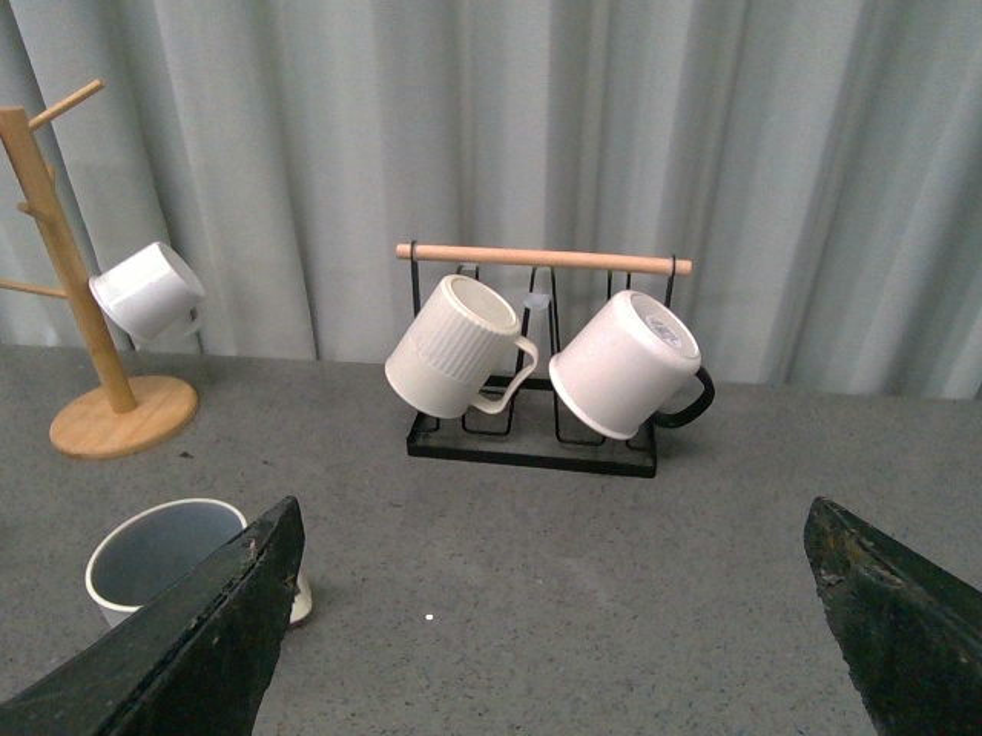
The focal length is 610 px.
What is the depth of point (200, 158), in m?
0.582
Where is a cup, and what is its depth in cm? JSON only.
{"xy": [465, 328], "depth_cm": 47.0}
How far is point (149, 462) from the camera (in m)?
0.555
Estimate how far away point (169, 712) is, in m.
0.065
